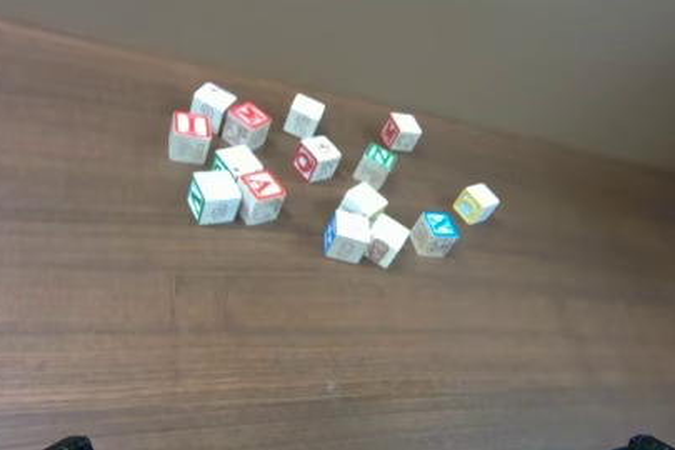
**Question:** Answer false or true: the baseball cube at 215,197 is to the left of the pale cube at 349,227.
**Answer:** true

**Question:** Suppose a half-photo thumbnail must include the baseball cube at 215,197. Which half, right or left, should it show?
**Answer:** left

